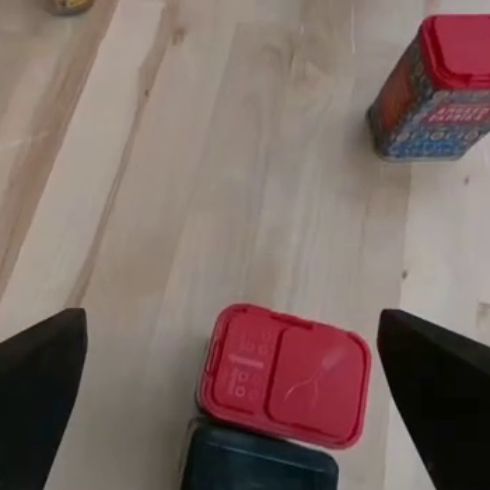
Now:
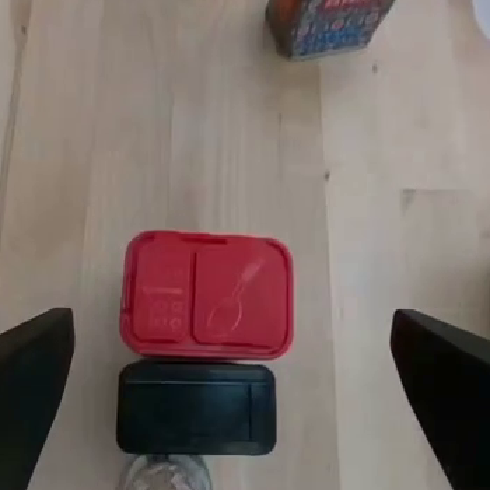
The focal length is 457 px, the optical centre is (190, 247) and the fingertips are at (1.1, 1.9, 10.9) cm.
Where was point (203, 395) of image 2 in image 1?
[268, 470]
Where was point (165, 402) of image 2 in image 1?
[231, 470]
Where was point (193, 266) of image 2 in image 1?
[278, 345]
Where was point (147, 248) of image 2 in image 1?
[238, 319]
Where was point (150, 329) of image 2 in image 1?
[228, 396]
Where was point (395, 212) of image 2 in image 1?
[469, 322]
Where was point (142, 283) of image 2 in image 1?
[228, 350]
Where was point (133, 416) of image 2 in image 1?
[199, 476]
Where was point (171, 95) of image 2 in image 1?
[266, 173]
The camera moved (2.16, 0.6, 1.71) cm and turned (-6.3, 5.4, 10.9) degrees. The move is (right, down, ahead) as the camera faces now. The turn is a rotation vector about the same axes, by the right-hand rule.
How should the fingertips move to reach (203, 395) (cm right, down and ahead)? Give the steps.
In image 1: (268, 470)
Lens distortion: small
Without the rotation = (268, 470) rotated by (6.3, -5.4, -10.9) degrees = (256, 395)
Shift in x = 256 − 203 = 53 px
Pixels from centre = 256 − 190 = 66 px
Depth = (focal length × move right − pixels from centre × move ahead) / shift = (457 × 2.16 − 66 × 1.71) / 53 = (987.12 − 112.86) / 53 = 874.26 / 53 = 16.5 cm
Right of the camera = (x − centre x) × depth / focal length = (203 − 190) × 16.5 / 457 = 0.5 cm
Down from the camera = (y − centre y) × depth / focal length = (395 − 247) × 16.5 / 457 = 5.3 cm
Offset = (right, down, depth) − fingertips = (0.5, 5.3, 16.5) − (1.1, 1.9, 10.9) = (-0.6, 3.4, 5.6) cm
Between the fingers? no
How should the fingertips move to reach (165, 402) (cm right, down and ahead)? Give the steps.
In image 1: (231, 470)
Lens distortion: small
Without the rotation = (231, 470) rotated by (6.3, -5.4, -10.9) degrees = (222, 403)
Shift in x = 222 − 165 = 57 px
Pixels from centre = 222 − 190 = 32 px
Depth = (focal length × move right − pixels from centre × move ahead) / shift = (457 × 2.16 − 32 × 1.71) / 57 = (987.12 − 54.72) / 57 = 932.4 / 57 = 16.4 cm
Right of the camera = (x − centre x) × depth / focal length = (165 − 190) × 16.4 / 457 = -0.9 cm
Down from the camera = (y − centre y) × depth / focal length = (402 − 247) × 16.4 / 457 = 5.6 cm
Offset = (right, down, depth) − fingertips = (-0.9, 5.6, 16.4) − (1.1, 1.9, 10.9) = (-2.0, 3.7, 5.5) cm
Between the fingers? no
